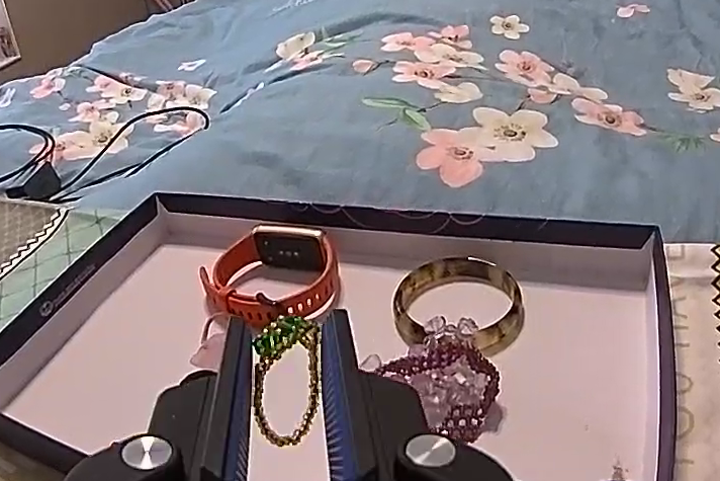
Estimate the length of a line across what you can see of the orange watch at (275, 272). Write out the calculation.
Actual span ≈ 6.9 cm
Edge pixels: (205, 291), (334, 257)
Apparent span = √((334 - 205)² + (291 - 257)²) = 133 px
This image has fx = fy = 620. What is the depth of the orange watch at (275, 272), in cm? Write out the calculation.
Distance from the camera = focal length × actual span / apparent span = 620 × 6.9 / 133 = 32.2 cm
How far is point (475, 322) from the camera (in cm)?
27.5
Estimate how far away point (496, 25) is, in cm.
85.6
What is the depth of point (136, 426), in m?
0.259
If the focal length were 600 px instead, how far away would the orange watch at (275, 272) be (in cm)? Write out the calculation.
Distance from the camera = focal length × actual span / apparent span = 600 × 6.9 / 133 = 31.1 cm
